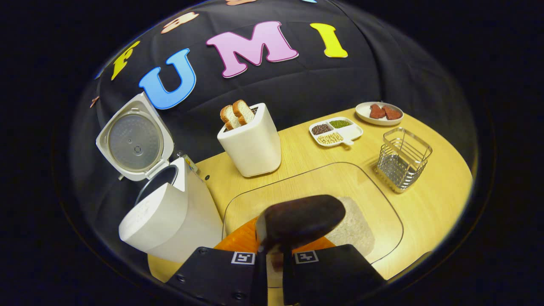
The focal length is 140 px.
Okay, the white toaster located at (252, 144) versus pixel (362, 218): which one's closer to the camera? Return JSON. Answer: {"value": "pixel (362, 218)"}
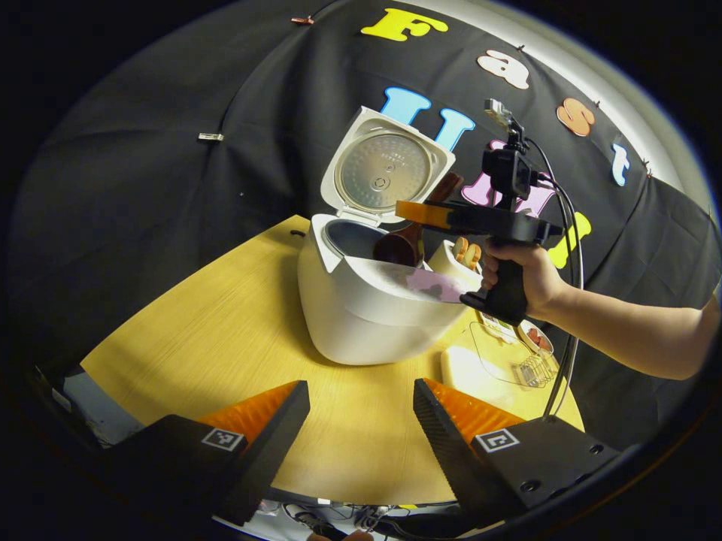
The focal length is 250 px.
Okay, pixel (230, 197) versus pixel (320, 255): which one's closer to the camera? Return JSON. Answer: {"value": "pixel (320, 255)"}
